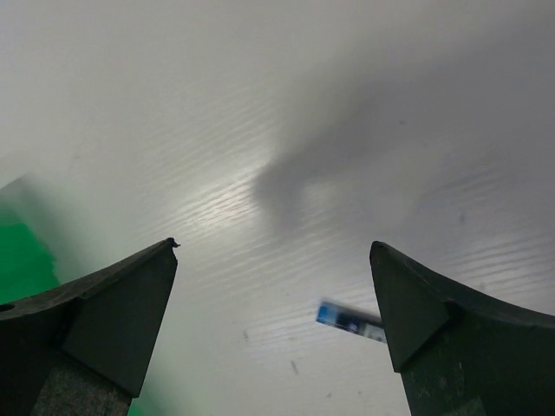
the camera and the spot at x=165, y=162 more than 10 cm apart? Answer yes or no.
yes
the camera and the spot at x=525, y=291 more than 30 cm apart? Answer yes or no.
no
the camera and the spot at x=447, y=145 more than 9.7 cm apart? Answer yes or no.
yes
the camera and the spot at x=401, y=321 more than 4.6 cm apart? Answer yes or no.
yes
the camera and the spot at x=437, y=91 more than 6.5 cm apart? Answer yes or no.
yes
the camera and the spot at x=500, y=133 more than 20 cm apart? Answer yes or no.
no
